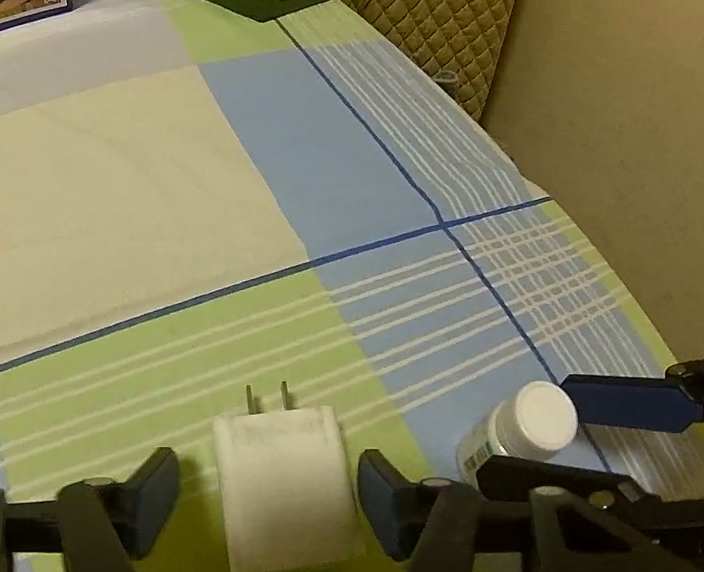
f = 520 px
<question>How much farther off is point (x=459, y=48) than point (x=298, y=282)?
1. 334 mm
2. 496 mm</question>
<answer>2</answer>
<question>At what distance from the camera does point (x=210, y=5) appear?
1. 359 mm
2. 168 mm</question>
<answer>1</answer>
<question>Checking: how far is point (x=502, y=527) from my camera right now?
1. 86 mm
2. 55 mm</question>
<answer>1</answer>
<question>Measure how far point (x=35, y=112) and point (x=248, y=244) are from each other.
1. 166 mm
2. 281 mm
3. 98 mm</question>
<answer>1</answer>
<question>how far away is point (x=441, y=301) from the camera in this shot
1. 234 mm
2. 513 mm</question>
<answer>1</answer>
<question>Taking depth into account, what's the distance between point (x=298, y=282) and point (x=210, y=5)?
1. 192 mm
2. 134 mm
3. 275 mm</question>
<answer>3</answer>
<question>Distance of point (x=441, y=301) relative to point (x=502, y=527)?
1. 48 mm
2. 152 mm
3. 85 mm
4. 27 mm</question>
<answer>2</answer>
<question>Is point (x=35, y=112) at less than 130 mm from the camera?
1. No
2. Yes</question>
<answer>1</answer>
